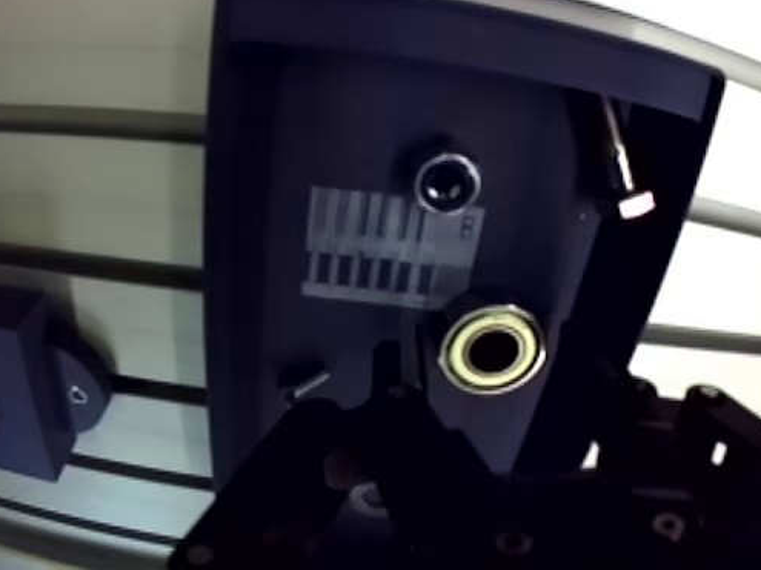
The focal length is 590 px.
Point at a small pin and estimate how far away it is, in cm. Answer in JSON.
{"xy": [620, 159], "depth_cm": 15.0}
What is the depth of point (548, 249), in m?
0.176
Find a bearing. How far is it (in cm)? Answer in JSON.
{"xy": [494, 349], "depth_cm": 18.1}
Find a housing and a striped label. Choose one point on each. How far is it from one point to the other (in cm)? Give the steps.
Housing: pixel (0, 432), depth ≈ 18.6 cm
Striped label: pixel (388, 238), depth ≈ 17.2 cm
Difference in the image plane ≈ 16.4 cm
Depth difference = 18.6 - 17.2 = 1.4 cm
Straight-line distance = sqrt(difference in the image plane^2 + depth difference^2) = sqrt(16.4^2 + 1.4^2) = 16.5 cm
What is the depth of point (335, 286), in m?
0.180
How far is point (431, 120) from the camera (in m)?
0.155
